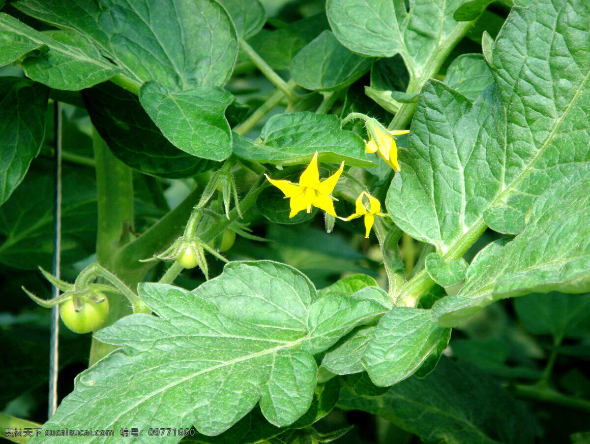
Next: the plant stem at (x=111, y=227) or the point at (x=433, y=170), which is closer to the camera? point at (x=433, y=170)
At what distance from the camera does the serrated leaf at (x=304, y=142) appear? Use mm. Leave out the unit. 367
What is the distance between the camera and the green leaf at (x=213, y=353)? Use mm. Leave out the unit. 347
